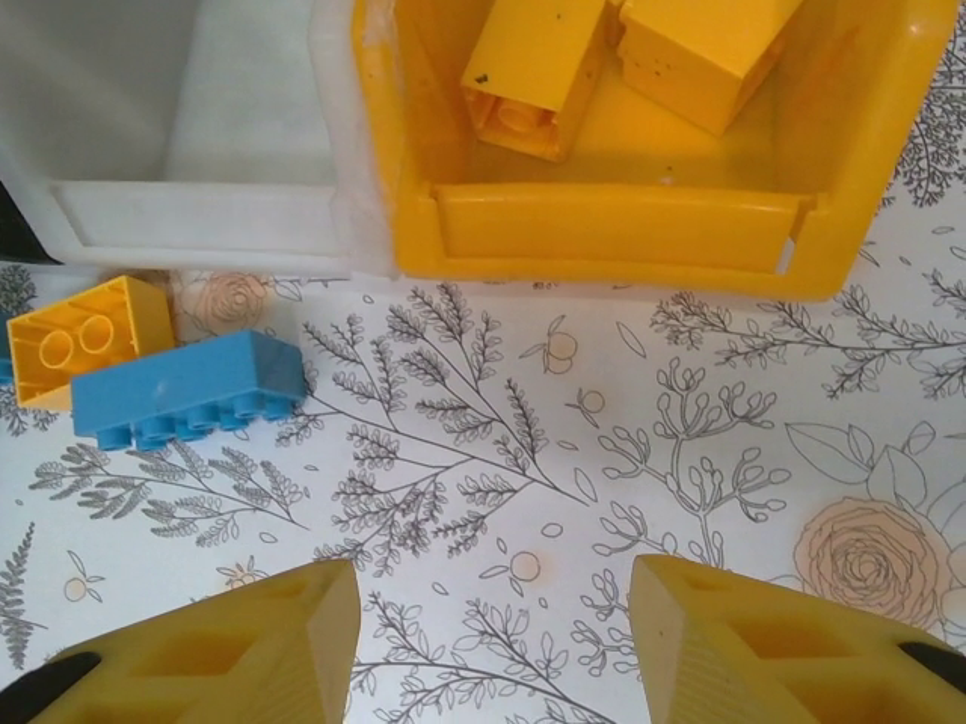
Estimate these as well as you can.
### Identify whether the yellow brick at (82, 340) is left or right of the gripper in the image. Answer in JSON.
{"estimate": "left"}

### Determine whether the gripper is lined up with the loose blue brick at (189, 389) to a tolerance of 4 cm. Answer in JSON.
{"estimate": false}

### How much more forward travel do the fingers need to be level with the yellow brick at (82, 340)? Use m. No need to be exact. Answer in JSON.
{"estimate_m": 0.11}

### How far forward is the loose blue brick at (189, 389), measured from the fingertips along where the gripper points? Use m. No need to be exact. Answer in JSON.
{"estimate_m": 0.09}

